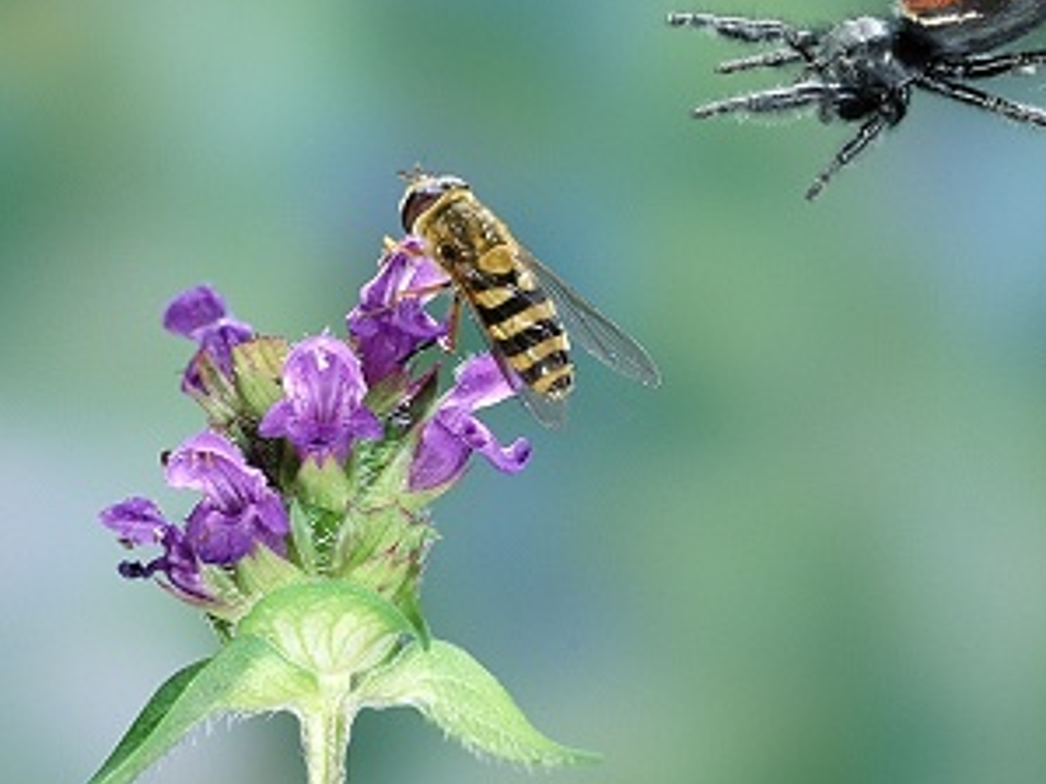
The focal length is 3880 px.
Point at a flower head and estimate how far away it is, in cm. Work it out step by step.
Location: (313, 449)
Endpoints: (131, 575), (491, 358)
Size in the image = √((491 − 131)² + (575 − 358)²) = 420 px
Actual size ≈ 1.6 cm
Depth = focal length × actual size / size in the image = 3880 × 1.6 / 420 = 14.8 cm
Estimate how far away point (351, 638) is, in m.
0.142
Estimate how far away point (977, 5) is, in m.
0.184
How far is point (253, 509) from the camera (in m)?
0.142
